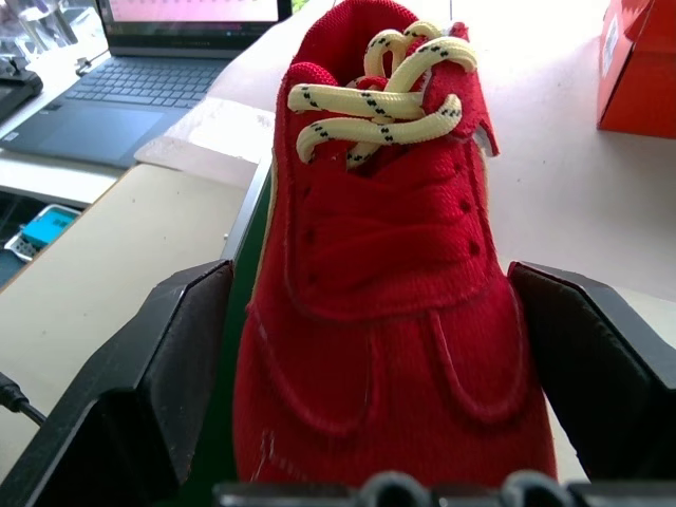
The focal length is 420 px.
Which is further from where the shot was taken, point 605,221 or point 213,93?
point 213,93

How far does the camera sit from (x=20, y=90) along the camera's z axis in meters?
0.650

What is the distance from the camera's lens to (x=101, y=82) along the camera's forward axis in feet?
2.107

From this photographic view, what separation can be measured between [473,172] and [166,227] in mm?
225

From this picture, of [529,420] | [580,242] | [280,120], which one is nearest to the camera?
[529,420]

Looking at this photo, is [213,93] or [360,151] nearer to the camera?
[360,151]

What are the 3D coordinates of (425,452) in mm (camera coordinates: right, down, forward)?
(15, 34, 72)

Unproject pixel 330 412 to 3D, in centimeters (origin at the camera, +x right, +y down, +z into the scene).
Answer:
(-0.2, 2.9, 7.7)

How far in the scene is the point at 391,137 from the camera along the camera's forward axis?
88 millimetres

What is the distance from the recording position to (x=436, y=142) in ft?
0.294

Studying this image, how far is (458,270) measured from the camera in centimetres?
8.5

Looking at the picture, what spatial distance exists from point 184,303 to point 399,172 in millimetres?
51

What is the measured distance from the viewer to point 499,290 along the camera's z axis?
8.7 centimetres

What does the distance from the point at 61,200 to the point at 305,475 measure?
20.47 inches

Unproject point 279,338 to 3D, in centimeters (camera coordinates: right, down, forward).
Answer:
(-1.2, 1.8, 8.8)

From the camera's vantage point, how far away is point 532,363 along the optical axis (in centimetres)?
8.5

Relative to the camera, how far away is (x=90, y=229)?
28.2cm

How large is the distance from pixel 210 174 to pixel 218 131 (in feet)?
0.182

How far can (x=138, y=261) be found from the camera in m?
0.251

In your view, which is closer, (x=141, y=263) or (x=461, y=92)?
(x=461, y=92)

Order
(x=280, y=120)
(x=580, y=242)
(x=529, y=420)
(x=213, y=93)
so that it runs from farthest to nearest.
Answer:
(x=213, y=93)
(x=580, y=242)
(x=280, y=120)
(x=529, y=420)

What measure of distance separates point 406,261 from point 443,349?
0.75 inches

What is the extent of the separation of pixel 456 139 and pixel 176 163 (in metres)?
0.270
